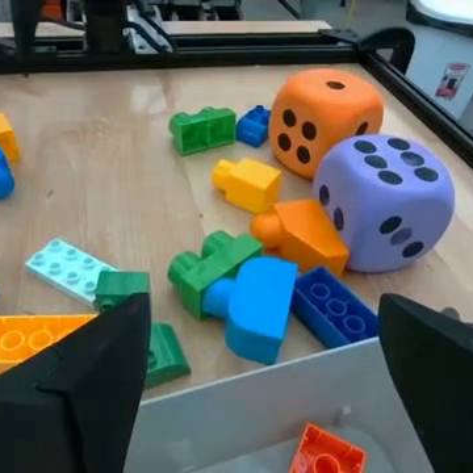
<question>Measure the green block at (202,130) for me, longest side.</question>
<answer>6.7 centimeters</answer>
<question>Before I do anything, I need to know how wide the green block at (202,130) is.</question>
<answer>3.6 centimeters</answer>
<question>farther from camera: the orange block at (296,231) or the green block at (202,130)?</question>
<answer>the green block</answer>
